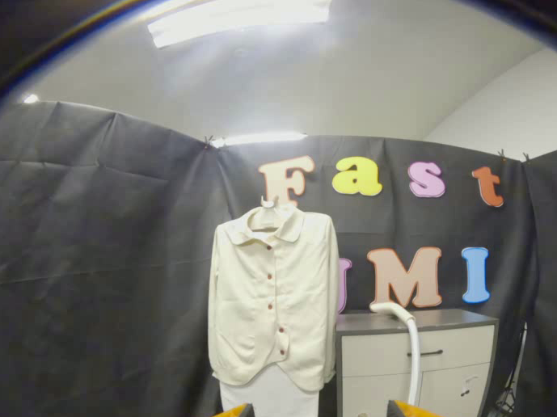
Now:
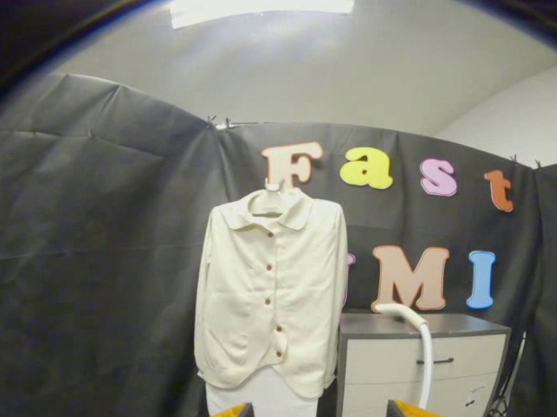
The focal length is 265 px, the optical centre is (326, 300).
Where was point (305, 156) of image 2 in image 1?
[298, 170]
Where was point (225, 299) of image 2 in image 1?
[232, 306]
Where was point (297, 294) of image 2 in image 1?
[295, 299]
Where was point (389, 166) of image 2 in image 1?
[378, 173]
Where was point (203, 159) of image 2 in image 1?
[204, 179]
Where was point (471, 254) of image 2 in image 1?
[464, 251]
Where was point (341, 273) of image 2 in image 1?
[335, 277]
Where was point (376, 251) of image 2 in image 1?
[370, 255]
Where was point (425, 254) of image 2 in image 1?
[418, 255]
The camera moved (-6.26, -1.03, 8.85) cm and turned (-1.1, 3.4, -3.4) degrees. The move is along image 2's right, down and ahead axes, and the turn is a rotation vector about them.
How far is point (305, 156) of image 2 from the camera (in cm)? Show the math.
Match in image 1: (298, 170)
Lens distortion: too large to triangulate
Depth by eye ≈ 102.5 cm
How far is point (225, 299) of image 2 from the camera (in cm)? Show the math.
Match in image 1: (232, 306)
Lens distortion: too large to triangulate
Depth by eye ≈ 71.7 cm
